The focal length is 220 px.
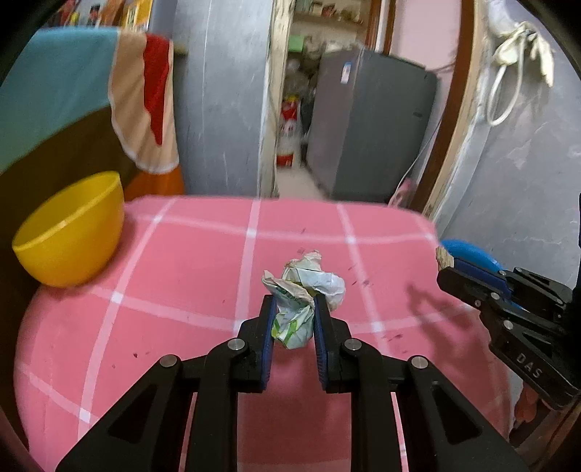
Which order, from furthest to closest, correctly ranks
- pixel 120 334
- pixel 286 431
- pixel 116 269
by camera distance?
pixel 116 269 > pixel 120 334 > pixel 286 431

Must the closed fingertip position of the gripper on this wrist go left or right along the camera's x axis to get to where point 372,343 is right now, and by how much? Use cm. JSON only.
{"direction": "right", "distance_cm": 6.1}

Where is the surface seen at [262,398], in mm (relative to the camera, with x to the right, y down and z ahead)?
(-18, 94, 112)

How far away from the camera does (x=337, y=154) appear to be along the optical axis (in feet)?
3.365

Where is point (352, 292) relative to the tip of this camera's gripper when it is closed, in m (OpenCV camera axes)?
(0.053, 0.006, 0.054)

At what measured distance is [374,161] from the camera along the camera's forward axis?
1.037 meters

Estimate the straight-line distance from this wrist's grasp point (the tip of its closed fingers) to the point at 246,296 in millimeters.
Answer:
54

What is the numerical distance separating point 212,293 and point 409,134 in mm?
1198

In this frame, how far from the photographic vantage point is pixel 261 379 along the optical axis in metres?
0.062

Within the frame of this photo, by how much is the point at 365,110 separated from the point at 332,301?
1008mm

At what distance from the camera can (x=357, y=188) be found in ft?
3.747

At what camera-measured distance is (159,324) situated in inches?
5.29

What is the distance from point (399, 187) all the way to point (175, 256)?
1217mm

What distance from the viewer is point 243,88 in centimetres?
45.1

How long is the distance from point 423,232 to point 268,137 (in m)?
0.486

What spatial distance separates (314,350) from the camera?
14.1 cm

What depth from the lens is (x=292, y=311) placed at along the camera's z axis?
4.13 inches

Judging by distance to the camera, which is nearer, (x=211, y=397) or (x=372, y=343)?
(x=211, y=397)

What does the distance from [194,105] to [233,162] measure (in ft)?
0.675

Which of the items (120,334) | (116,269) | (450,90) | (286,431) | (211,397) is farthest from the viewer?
(450,90)

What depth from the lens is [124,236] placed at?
0.605 ft

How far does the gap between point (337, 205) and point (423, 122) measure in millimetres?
1071

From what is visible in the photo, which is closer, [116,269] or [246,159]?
[116,269]

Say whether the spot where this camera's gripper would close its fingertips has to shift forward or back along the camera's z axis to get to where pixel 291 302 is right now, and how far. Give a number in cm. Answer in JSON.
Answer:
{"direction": "back", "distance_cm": 2.4}

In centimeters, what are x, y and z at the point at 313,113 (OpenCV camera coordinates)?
(14.1, -83.0, 123.1)

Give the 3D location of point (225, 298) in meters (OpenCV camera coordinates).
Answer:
(-0.052, 0.042, 0.166)

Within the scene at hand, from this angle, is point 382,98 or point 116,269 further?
point 382,98
